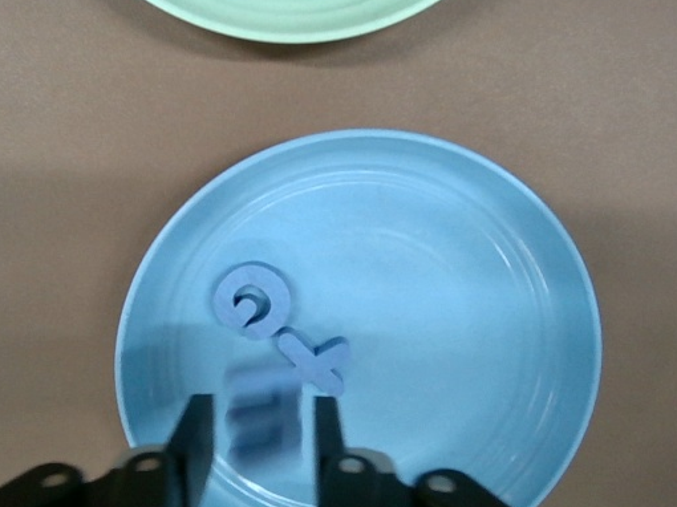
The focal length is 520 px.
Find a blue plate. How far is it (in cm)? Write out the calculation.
Position in the image: (413, 250)
Edges: (117, 381), (592, 291)
Span in the image = sqrt((592 - 117)^2 + (381 - 291)^2) = 483 px
Physical span ≈ 18.9 cm
Depth = focal length * physical span / span in the image = 520 * 18.9 / 483 = 20.3 cm
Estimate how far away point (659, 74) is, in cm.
21.2
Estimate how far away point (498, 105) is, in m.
0.212
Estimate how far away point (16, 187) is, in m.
0.212
